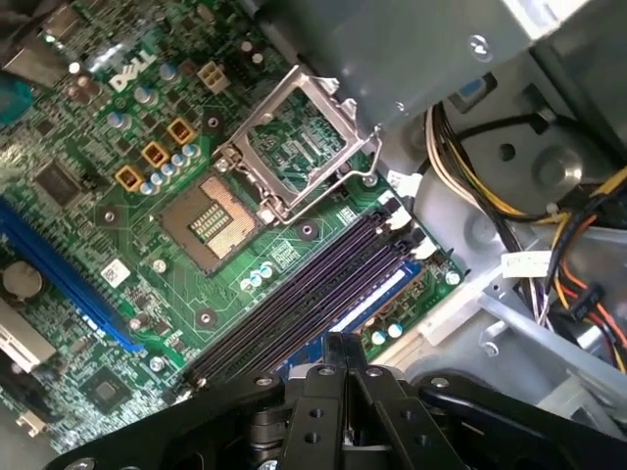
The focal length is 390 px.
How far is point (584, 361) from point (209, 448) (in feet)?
0.426

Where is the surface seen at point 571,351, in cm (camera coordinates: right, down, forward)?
(9.7, 4.2, 14.4)

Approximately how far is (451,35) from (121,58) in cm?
17.7

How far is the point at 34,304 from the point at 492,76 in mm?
283

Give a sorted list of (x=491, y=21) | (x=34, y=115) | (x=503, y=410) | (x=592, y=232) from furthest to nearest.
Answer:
(x=34, y=115)
(x=592, y=232)
(x=503, y=410)
(x=491, y=21)

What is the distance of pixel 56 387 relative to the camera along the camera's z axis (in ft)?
0.716

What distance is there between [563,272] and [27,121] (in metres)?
0.286

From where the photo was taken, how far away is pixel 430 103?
117 mm

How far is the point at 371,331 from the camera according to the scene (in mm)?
214

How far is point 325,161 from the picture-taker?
0.206 m

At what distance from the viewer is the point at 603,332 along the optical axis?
0.674ft

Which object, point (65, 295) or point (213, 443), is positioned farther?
point (65, 295)

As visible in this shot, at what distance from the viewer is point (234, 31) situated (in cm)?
19.6

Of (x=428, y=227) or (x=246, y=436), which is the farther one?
(x=428, y=227)

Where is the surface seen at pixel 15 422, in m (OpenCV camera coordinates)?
(-0.169, 0.104, 0.217)

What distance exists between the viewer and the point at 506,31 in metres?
0.069

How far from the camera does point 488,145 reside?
8.58 inches

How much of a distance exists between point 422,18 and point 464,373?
0.211m

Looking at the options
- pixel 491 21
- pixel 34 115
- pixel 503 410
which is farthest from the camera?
pixel 34 115

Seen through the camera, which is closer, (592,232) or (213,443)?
(213,443)

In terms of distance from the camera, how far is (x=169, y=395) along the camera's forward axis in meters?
0.208

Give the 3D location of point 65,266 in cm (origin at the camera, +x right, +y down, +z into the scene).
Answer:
(-13.3, 1.4, 20.4)

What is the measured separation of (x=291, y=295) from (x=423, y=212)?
8.8 cm
